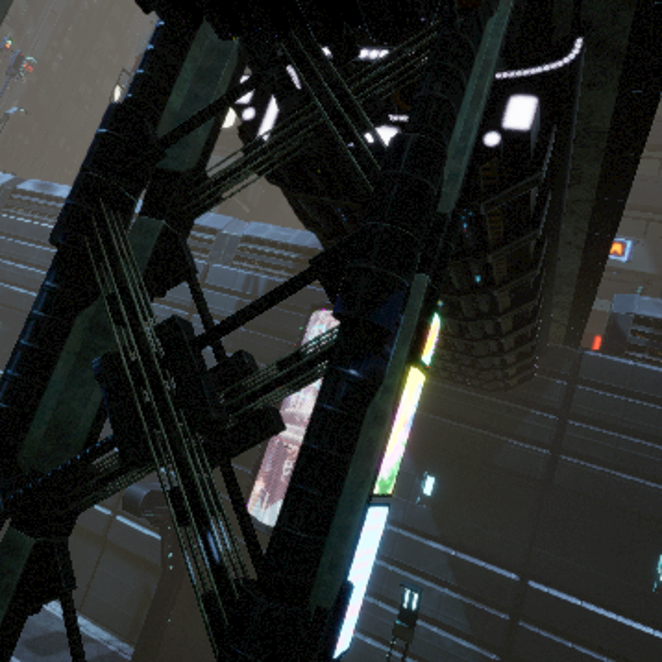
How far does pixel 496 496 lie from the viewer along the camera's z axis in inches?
633

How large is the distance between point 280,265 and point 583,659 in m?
13.6

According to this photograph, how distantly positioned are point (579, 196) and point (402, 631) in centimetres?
828

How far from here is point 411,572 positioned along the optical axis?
53.2 ft

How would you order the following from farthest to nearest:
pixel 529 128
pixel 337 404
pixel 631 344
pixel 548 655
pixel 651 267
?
pixel 651 267
pixel 631 344
pixel 548 655
pixel 529 128
pixel 337 404

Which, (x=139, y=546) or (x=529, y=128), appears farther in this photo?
(x=139, y=546)

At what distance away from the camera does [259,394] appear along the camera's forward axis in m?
5.03

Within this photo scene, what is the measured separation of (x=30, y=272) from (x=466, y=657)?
65.4 feet

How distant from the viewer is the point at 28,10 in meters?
50.6

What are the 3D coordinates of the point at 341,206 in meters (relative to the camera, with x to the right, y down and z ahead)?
(0.10, -1.39, 6.46)

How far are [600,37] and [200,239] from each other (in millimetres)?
17587

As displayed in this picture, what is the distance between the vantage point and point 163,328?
4168mm

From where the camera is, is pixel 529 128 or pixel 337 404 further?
pixel 529 128

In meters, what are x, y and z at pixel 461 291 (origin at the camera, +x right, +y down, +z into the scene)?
(1.82, -0.59, 8.44)

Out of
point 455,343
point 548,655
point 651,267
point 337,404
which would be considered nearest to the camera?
point 337,404

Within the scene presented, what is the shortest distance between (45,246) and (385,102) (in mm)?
21284

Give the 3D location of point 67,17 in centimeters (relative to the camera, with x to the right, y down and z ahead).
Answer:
(-2464, -2935, 5232)

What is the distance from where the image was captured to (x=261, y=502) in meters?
17.7

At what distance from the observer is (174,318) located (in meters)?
4.16

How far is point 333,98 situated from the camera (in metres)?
4.24

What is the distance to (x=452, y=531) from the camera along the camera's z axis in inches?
636

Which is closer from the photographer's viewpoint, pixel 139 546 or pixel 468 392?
pixel 468 392

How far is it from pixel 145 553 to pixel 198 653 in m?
3.22
